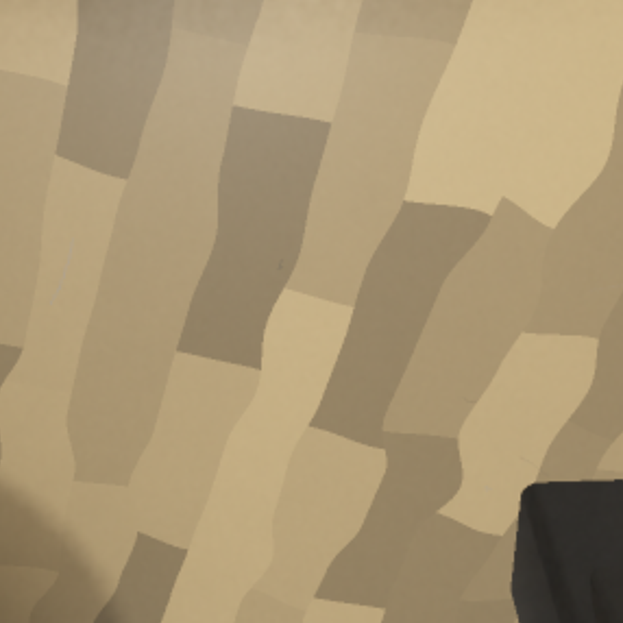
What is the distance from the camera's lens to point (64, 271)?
0.229 meters

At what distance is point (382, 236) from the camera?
0.747 ft

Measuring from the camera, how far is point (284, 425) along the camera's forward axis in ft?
0.845

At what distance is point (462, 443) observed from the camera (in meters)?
0.263

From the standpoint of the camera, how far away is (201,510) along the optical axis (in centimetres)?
27.3

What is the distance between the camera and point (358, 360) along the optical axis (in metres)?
0.247
